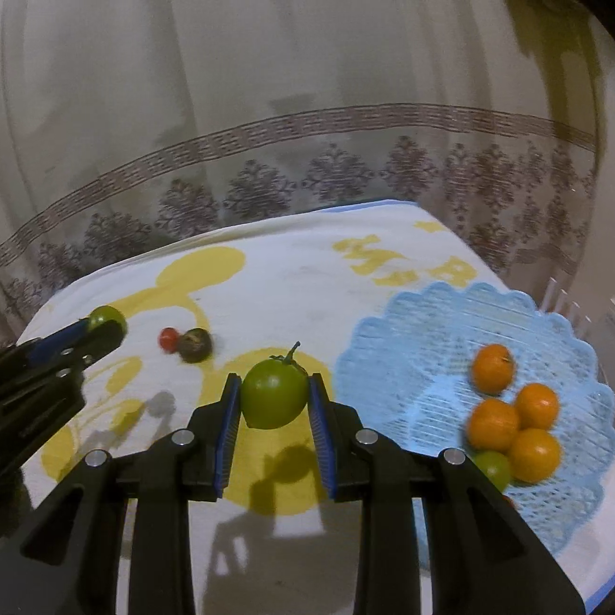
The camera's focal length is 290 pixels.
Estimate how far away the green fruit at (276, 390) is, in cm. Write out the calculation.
Physical span ≈ 2.8 cm
Edge pixels: (261, 361), (292, 420)
Span in the image = √((292 − 261)² + (420 − 361)²) = 67 px
Distance = focal length × physical span ÷ span in the image = 290 × 2.8 ÷ 67 = 12.1 cm
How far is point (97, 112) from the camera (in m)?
0.377
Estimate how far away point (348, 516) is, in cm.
15.0
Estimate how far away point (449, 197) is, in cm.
44.8
